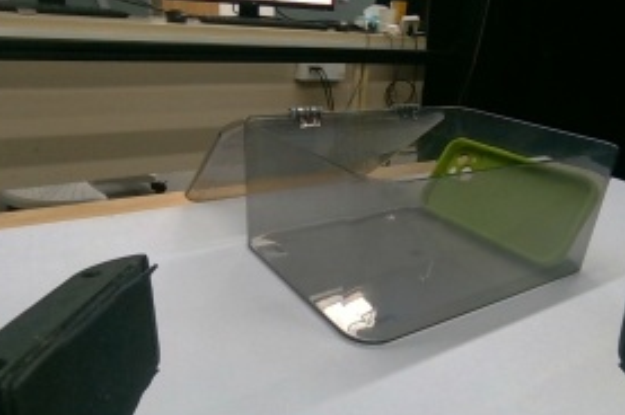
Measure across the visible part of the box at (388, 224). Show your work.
True size ≈ 25.4 cm
Edge pixels: (246, 227), (593, 220)
Size in the image = sqrt((593 - 246)^2 + (227 - 220)^2) = 347 px
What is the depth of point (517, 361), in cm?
27.1
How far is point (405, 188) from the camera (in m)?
0.240
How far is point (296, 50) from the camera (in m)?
1.218
